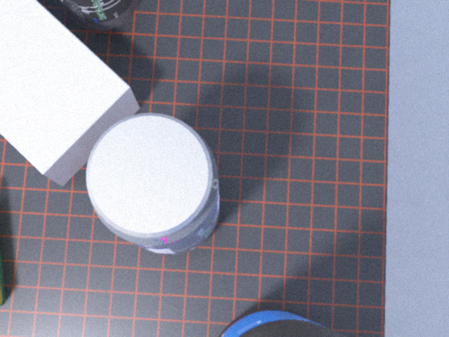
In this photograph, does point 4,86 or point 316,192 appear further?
point 316,192

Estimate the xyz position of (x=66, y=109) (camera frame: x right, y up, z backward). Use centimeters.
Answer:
(-9.6, 3.6, -41.9)

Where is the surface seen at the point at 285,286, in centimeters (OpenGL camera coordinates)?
(4.0, -7.8, -45.3)

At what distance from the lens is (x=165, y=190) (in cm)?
32.4

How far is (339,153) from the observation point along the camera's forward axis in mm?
468

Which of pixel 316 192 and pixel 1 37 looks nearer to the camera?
pixel 1 37

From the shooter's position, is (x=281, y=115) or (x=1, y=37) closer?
(x=1, y=37)

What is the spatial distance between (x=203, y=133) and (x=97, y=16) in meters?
0.10

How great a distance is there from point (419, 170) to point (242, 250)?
2.442 feet

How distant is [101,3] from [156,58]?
0.06 m

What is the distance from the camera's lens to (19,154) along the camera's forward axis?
46.8 cm

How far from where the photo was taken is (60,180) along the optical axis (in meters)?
0.45

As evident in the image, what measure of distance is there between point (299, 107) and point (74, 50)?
0.15m

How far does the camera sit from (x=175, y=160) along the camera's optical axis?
326mm

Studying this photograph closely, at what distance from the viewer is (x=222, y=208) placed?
46.2 cm

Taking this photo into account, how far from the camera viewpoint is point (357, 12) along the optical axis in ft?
1.59

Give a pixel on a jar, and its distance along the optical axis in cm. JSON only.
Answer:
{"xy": [154, 183], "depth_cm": 32.4}

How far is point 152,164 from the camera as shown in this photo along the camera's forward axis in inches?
12.83
